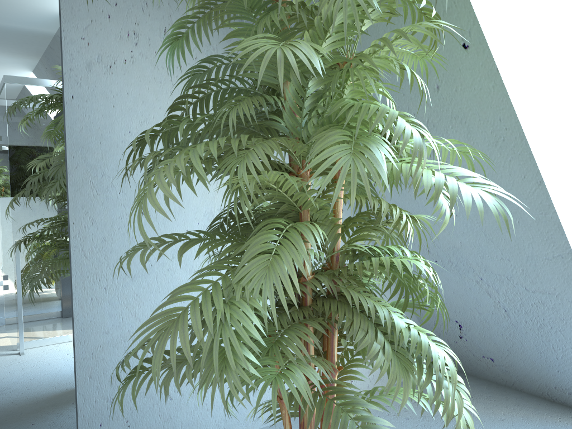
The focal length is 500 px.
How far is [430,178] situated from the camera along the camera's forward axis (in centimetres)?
94

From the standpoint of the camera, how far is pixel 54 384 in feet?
6.30

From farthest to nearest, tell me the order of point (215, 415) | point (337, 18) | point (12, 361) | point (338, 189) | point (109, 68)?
point (215, 415) → point (109, 68) → point (12, 361) → point (337, 18) → point (338, 189)

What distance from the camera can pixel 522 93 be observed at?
5.51 ft

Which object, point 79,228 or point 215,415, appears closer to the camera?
point 79,228

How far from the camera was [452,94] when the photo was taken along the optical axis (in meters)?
1.79

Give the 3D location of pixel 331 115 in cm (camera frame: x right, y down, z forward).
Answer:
(10, -21, 104)

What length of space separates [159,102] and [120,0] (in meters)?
0.43

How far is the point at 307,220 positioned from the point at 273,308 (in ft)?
0.85

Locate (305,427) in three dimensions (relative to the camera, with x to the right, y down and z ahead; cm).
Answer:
(5, 55, 128)

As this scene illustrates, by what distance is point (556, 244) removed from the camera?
1.92 meters

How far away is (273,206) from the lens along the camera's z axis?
117 cm

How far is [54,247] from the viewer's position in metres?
1.91

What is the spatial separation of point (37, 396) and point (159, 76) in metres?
1.37

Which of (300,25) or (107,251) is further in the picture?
(107,251)

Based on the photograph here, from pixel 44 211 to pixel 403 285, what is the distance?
138 cm

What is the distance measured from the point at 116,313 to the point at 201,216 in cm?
55

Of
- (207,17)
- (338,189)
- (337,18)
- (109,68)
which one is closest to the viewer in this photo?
(338,189)

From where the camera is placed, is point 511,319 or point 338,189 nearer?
point 338,189

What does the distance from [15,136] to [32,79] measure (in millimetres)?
226

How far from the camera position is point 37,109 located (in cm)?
187

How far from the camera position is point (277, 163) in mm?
1169

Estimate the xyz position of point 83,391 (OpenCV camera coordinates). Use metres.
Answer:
(-0.80, 0.70, 1.96)
